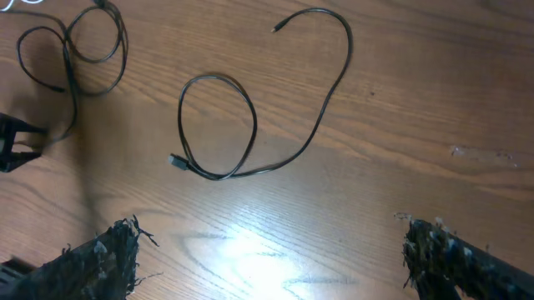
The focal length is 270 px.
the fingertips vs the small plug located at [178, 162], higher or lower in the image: lower
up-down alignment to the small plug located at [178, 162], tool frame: down: 14.4 cm
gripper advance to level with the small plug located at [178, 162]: 34.3 cm
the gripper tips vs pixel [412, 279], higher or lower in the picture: higher
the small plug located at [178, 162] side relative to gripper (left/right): left
